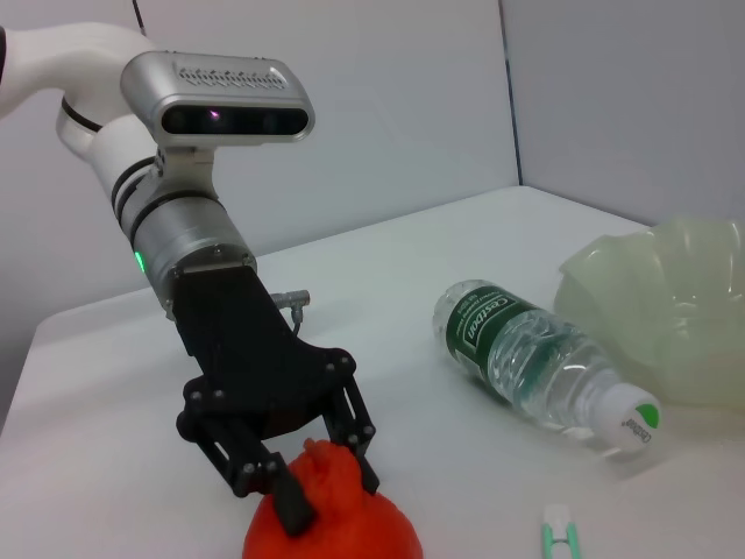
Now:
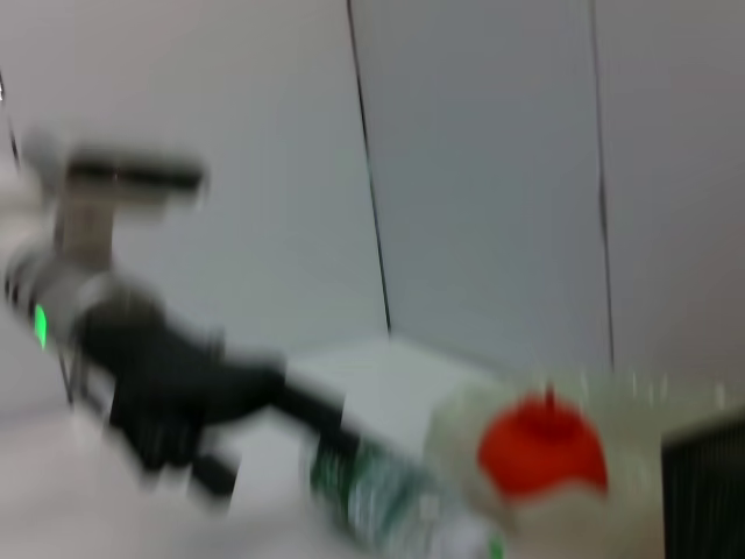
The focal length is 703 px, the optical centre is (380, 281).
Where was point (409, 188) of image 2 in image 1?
out of view
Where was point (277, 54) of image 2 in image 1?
out of view
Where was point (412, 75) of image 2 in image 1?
out of view
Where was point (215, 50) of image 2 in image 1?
out of view
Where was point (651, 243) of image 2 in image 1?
out of view
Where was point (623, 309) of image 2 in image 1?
out of view
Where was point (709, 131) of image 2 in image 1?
out of view
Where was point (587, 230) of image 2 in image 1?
out of view
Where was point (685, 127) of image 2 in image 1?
out of view
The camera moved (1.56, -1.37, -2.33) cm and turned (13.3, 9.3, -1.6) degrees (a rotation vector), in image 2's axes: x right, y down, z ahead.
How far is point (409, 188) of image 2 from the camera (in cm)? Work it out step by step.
Match in image 1: out of view, so can't triangulate
Depth ≈ 81.6 cm
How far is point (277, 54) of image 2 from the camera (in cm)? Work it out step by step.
Match in image 1: out of view, so can't triangulate
Depth ≈ 82.9 cm
